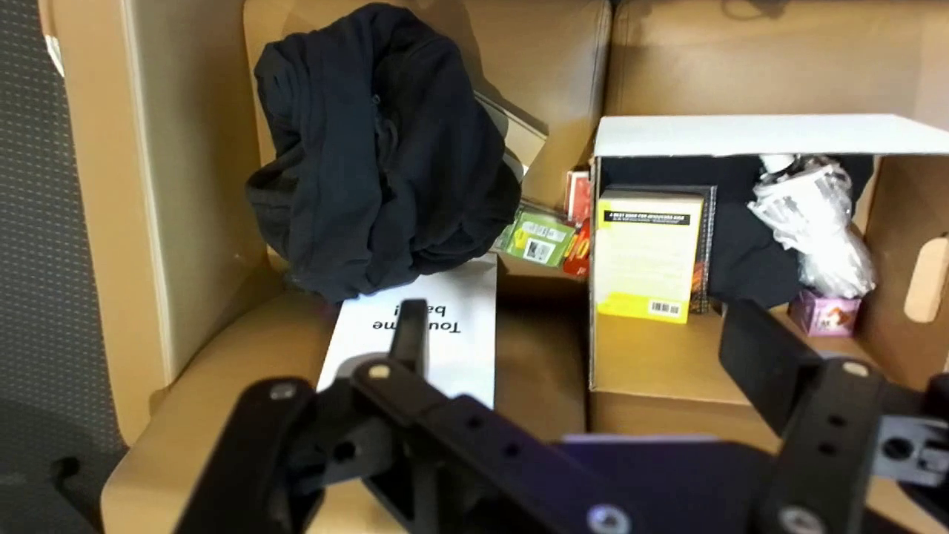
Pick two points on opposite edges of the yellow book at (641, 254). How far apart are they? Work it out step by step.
Actual size ~ 14.0 cm
Edge pixels: (595, 250), (695, 260)
Size in the image = sqrt((695 - 595)**2 + (260 - 250)**2) = 100 px
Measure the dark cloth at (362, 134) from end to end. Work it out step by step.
Actual size ~ 33.9 cm
Edge pixels: (321, 29), (417, 275)
Size in the image = sqrt((417 - 321)**2 + (275 - 29)**2) = 264 px
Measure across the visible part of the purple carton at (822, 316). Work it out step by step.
Actual size ~ 5.7 cm
Edge pixels: (819, 336), (826, 298)
Size in the image = sqrt((826 - 819)**2 + (336 - 298)**2) = 39 px
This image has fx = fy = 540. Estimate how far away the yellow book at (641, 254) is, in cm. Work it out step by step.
Distance = focal length * actual size / size in the image = 540 * 14.0 / 100 = 75.6 cm
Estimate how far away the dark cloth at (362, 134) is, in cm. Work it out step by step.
Distance = focal length * actual size / size in the image = 540 * 33.9 / 264 = 69.3 cm
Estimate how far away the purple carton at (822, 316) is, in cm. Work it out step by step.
Distance = focal length * actual size / size in the image = 540 * 5.7 / 39 = 78.9 cm
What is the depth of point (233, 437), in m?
0.095
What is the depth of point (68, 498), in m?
1.602
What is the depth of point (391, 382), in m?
0.112
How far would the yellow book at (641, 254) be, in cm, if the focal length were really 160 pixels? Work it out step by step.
Distance = focal length * actual size / size in the image = 160 * 14.0 / 100 = 22.4 cm
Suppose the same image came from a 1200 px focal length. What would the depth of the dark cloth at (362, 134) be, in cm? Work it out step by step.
Distance = focal length * actual size / size in the image = 1200 * 33.9 / 264 = 154.1 cm
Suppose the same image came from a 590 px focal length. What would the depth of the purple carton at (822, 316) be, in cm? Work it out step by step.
Distance = focal length * actual size / size in the image = 590 * 5.7 / 39 = 86.2 cm
